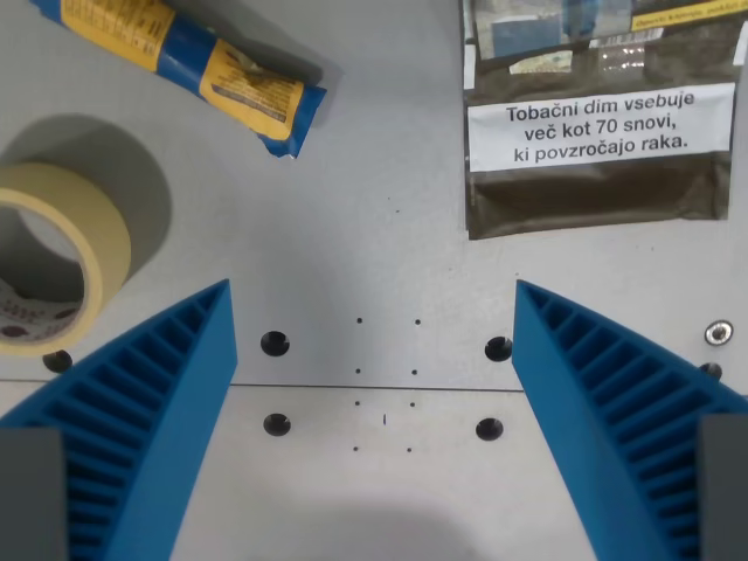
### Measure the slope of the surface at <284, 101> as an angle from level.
about 33 deg

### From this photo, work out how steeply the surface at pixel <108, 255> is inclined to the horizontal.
about 89 deg

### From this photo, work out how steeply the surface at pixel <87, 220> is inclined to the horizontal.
about 89 deg

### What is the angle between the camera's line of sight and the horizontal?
about 66 deg

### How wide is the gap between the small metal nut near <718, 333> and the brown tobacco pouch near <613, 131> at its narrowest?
about 2.8 in

